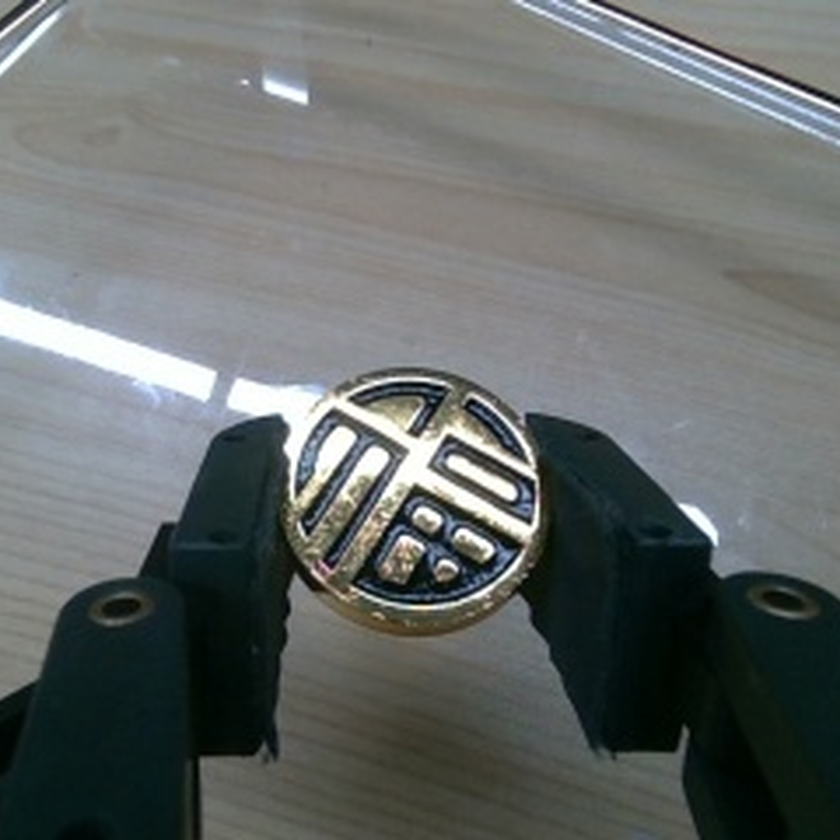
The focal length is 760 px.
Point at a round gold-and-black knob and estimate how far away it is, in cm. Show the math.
Position in the image: (411, 502)
Opposite edges: (292, 484), (549, 521)
Size in pixels = √((549 − 292)² + (521 − 484)²) = 260 px
Actual size ≈ 2.9 cm
Depth = focal length × actual size / size in pixels = 760 × 2.9 / 260 = 8.5 cm
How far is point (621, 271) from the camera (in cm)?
17.5
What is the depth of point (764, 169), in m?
0.188
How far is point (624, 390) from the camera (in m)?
0.162
